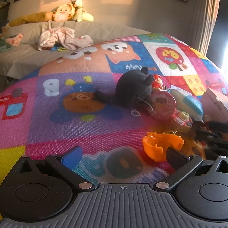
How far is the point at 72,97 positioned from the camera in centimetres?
26.6

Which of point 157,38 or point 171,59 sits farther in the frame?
point 157,38

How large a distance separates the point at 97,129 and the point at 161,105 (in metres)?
0.128

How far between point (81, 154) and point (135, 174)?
0.230 feet

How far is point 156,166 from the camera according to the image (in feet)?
0.532

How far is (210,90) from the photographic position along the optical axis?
0.980 feet

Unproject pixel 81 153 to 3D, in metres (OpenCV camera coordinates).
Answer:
(-0.037, 0.043, 0.138)

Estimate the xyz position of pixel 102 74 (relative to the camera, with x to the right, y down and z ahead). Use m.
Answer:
(-0.032, -0.104, 0.337)

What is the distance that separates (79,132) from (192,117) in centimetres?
22.4

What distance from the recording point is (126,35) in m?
1.059

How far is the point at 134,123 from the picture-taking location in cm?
22.7

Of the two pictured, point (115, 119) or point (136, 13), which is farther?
point (136, 13)

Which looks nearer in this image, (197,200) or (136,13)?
(197,200)

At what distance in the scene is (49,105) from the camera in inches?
9.19

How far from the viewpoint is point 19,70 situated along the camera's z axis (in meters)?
0.724

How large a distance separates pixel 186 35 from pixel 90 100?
4.682ft

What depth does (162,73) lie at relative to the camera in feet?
1.428
